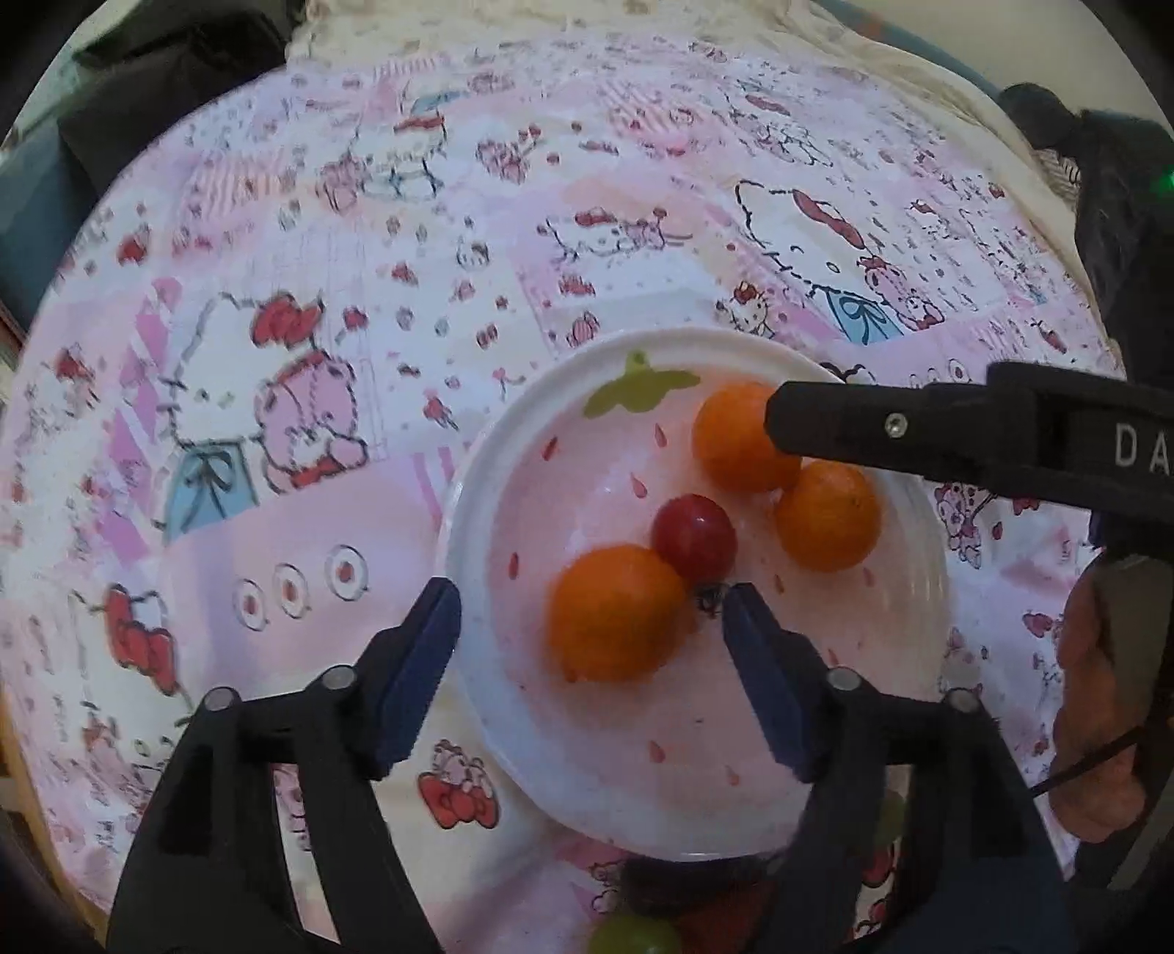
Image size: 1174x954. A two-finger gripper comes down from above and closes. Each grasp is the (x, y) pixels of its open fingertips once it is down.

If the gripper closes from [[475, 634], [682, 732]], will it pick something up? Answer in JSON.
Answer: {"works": false, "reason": "slips"}

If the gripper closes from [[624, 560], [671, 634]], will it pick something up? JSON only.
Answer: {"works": false, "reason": "too_narrow"}

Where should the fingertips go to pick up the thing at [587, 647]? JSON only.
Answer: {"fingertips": [[594, 518], [696, 667]]}

